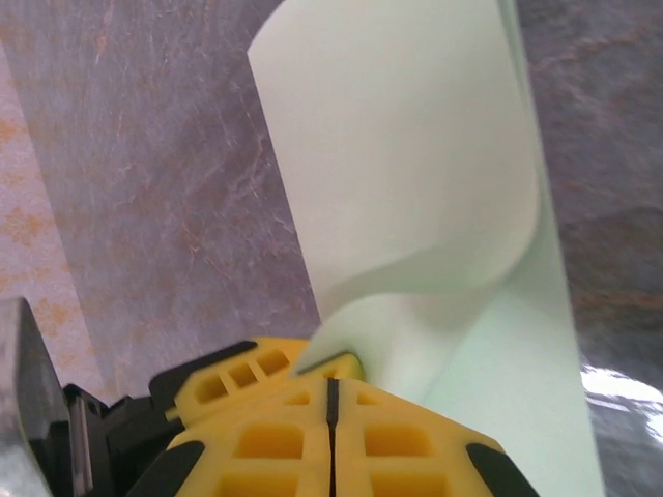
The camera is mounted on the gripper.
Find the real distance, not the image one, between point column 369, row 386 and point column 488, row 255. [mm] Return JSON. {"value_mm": 50}
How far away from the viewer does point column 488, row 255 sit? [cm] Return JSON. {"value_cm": 10.8}
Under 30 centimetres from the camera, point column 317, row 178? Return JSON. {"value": true}
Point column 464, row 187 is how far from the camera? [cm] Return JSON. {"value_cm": 10.9}
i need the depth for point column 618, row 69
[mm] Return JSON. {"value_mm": 79}
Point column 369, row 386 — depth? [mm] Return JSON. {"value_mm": 84}
